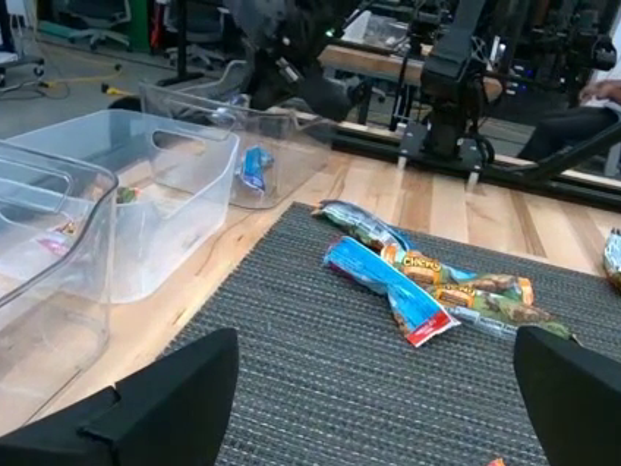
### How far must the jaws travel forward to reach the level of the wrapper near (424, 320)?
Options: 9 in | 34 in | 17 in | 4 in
9 in

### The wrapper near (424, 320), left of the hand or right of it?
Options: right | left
right

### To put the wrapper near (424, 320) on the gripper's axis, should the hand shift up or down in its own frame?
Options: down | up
down

